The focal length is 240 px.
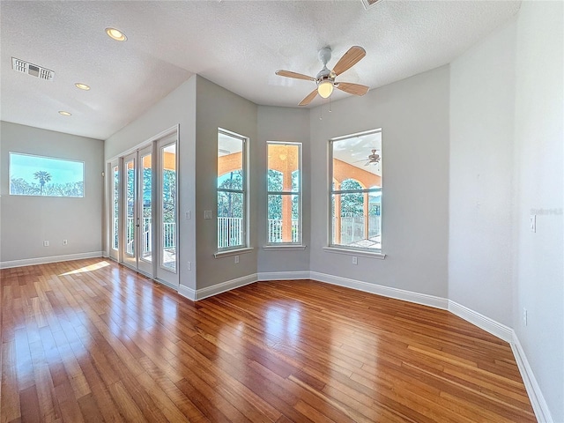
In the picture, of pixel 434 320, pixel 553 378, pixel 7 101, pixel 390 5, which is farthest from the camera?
pixel 7 101

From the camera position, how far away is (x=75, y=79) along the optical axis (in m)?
3.26

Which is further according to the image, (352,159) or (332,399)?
(352,159)

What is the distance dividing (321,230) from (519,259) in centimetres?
239

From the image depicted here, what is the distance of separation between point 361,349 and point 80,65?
4432 mm

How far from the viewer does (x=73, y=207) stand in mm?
5668

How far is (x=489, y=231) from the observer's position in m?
2.43

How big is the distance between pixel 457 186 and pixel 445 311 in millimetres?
1485

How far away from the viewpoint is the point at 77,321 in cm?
254

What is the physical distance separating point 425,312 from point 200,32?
3908 mm

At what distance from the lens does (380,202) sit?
3.47m

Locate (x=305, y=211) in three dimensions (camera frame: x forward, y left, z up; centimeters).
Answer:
(413, -40, 1)

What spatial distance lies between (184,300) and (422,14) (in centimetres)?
404

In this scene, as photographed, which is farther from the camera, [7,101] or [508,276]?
[7,101]

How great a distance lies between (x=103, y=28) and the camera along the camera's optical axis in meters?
2.33

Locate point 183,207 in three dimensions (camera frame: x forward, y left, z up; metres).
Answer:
(3.38, 1.39, 0.06)

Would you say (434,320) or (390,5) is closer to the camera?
(390,5)

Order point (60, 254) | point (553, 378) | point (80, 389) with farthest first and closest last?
point (60, 254)
point (80, 389)
point (553, 378)

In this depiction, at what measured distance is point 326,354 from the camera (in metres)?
1.98

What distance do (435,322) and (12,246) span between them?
7526 mm

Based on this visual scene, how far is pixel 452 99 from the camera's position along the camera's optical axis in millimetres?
2838

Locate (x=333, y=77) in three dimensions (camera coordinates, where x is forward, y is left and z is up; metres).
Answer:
(2.52, -0.55, 1.41)

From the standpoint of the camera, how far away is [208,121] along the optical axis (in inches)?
131
